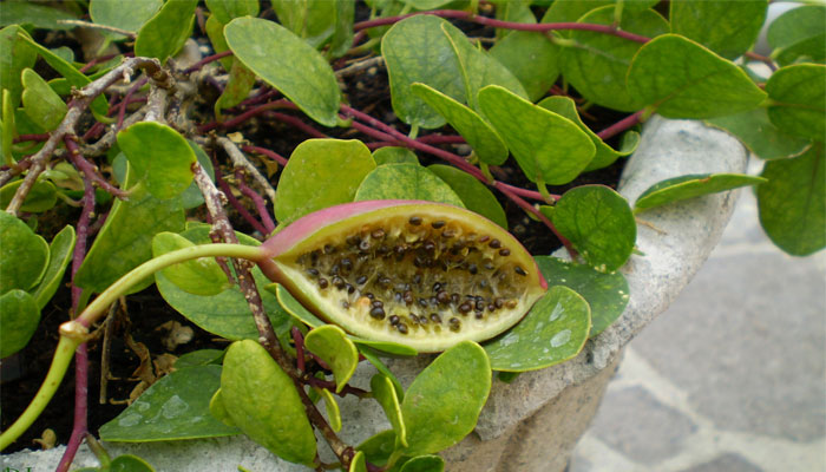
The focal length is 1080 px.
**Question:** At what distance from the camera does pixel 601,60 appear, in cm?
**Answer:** 26.2 cm.

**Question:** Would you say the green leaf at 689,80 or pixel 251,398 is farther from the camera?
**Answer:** The green leaf at 689,80.

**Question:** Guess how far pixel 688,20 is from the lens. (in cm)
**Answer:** 25.0 cm.

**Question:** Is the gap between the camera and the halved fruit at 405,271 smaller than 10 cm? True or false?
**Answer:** False.

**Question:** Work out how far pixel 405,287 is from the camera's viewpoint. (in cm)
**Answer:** 21.0 cm.

